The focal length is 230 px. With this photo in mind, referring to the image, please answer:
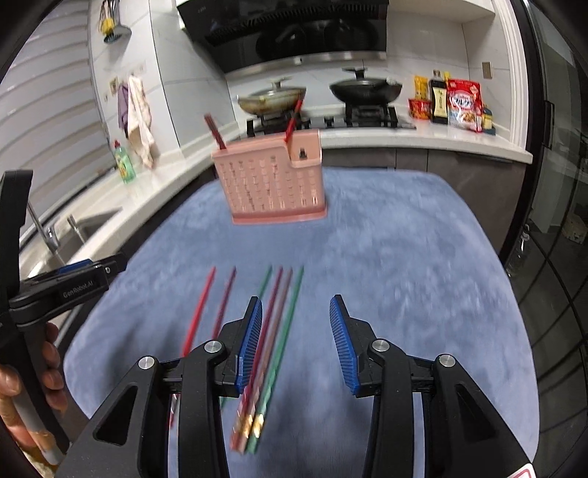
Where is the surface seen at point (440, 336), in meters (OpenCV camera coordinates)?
(0.157, 0.097, 0.198)

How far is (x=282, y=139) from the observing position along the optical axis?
37.1cm

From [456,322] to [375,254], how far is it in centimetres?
15.1

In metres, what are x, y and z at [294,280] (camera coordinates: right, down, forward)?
(-0.002, 0.044, 0.300)

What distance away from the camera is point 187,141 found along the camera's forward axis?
83.5 cm

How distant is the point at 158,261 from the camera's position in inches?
15.06

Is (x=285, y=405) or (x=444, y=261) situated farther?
(x=444, y=261)

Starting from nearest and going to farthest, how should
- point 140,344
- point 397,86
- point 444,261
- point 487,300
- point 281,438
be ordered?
1. point 281,438
2. point 487,300
3. point 140,344
4. point 444,261
5. point 397,86

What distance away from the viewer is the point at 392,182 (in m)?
0.483

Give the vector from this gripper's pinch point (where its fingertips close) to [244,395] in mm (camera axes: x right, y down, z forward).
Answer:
(-51, 109, 56)

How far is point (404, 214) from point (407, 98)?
1053 millimetres

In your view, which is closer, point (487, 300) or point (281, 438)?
point (281, 438)

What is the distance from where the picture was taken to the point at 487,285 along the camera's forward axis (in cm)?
22.7

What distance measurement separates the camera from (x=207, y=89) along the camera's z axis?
0.901m

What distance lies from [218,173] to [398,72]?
1.186 metres

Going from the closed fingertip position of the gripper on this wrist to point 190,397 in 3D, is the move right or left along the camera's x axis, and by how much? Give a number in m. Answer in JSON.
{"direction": "left", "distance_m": 0.033}

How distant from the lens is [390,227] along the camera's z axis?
1.174 ft

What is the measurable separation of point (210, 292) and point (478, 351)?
13.78 inches

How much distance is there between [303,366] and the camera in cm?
20.7

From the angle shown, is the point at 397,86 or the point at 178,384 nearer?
the point at 178,384

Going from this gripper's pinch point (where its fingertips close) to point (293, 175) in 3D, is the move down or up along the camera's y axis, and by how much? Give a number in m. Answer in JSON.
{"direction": "up", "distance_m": 0.153}

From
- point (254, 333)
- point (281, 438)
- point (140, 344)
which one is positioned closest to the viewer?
point (254, 333)

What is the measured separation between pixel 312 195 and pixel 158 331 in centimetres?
32.5

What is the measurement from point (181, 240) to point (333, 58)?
3.727 feet

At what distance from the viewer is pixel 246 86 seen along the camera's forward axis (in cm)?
107.5

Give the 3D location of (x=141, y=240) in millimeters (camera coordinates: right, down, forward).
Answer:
(-409, -18, 503)

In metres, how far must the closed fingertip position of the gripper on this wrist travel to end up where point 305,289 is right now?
0.157
